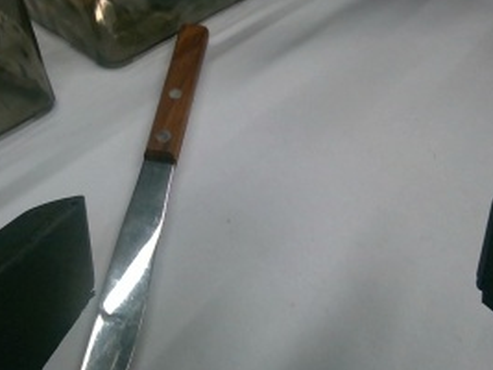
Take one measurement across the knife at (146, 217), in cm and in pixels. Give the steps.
Actual size ~ 1.5 cm
Edges: (125, 212), (163, 222)
Size in pixels = sqrt((163 - 125)**2 + (222 - 212)**2) = 39 px
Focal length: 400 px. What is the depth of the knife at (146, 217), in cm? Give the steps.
Depth = focal length * actual size / size in pixels = 400 * 1.5 / 39 = 15.4 cm
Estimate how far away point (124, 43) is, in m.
0.201
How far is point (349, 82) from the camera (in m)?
0.220
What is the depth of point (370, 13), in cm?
27.1
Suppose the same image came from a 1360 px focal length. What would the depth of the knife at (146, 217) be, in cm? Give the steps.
Depth = focal length * actual size / size in pixels = 1360 * 1.5 / 39 = 52.3 cm
